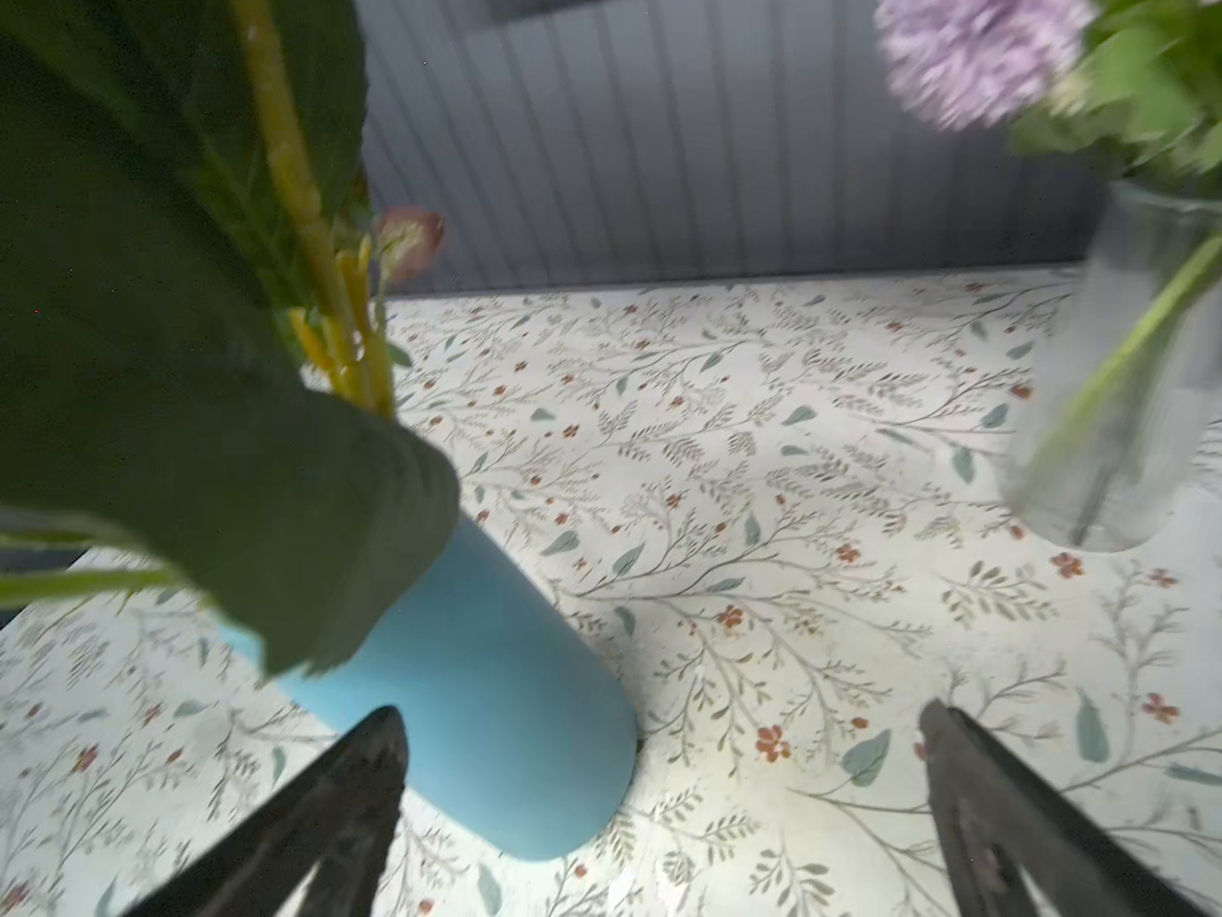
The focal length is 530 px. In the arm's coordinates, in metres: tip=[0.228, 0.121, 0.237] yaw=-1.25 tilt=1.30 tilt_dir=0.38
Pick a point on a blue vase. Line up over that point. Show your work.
Blue vase: pixel (467, 711)
Spot straight below the gripper: below the image
Gap right in the image ≈ -0.092 m
Gap up in the image ≈ 0.044 m
Image right, in the arm's axes = (cos(yaw), sin(yaw)) = (cos(-1.25), sin(-1.25)) = (0.315, -0.949)
Image up, in the arm's axes = (-sin(yaw), cos(yaw)) = (0.949, 0.315)
Move = gap right · image right + gap up · image up = -0.092 · (0.315, -0.949) + 0.044 · (0.949, 0.315) = (0.013, 0.101) m
New position = tip + move = (0.228, 0.121) + (0.013, 0.101) = (0.241, 0.222) m
Length of the move = √(0.013² + 0.101²) = 0.102 m
Lined up already (within 0.02 m)? 0.102 ≥ 0.02, so no
